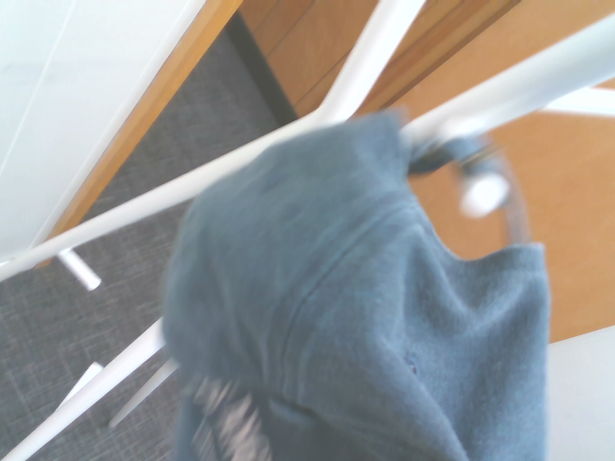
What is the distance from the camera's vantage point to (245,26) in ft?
7.29

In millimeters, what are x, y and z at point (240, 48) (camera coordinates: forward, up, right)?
(2298, 694, -267)

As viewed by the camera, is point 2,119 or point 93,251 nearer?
point 2,119

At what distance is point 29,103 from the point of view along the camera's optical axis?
0.78 m

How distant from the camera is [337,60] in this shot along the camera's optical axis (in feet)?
6.23

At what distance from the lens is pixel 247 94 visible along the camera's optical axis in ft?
7.40

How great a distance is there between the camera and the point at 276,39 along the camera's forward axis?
6.918ft

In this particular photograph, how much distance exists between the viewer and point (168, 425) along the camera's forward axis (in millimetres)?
1594

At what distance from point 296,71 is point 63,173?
1194 mm

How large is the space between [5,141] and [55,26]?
0.787 feet

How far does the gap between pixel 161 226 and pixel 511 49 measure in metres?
1.11

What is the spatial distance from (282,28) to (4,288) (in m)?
1.24

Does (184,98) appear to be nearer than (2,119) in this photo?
No

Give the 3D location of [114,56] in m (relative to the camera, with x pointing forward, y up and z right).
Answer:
(0.785, 0.226, -0.259)

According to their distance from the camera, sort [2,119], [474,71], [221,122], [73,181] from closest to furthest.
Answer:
[2,119] < [73,181] < [474,71] < [221,122]

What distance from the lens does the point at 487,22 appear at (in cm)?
149.7

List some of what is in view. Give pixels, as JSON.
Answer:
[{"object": "cap", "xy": [336, 317]}]

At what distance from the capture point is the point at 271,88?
2231 millimetres
